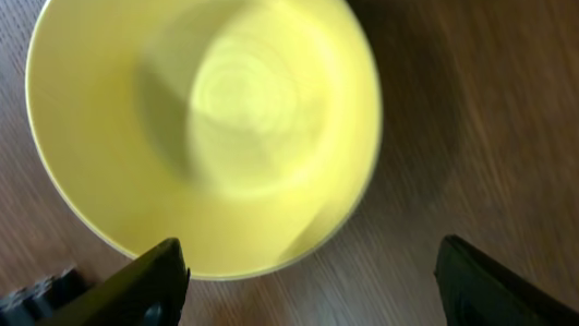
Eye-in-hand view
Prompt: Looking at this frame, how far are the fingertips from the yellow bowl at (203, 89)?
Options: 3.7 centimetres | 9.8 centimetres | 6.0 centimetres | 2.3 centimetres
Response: 9.8 centimetres

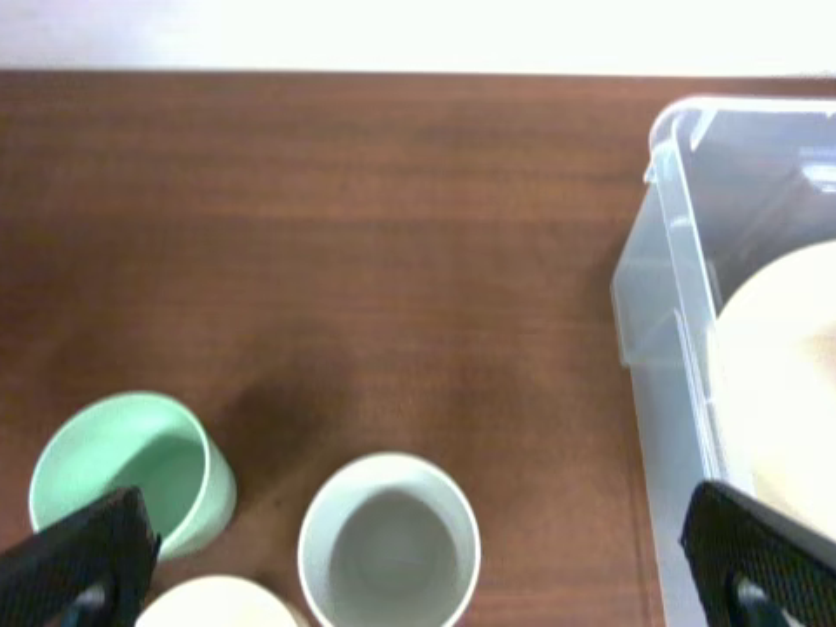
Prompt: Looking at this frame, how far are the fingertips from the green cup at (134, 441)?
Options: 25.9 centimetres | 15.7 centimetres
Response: 25.9 centimetres

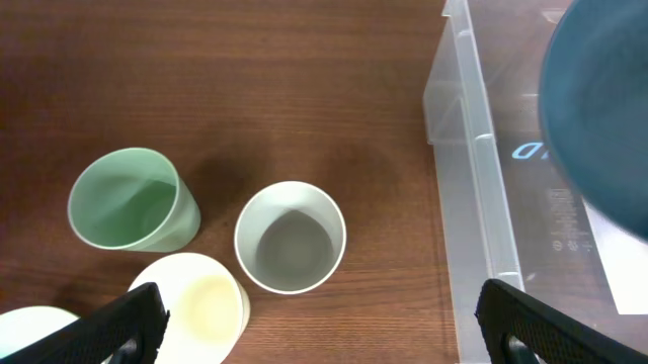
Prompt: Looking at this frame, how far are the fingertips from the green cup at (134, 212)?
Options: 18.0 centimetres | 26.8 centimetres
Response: 26.8 centimetres

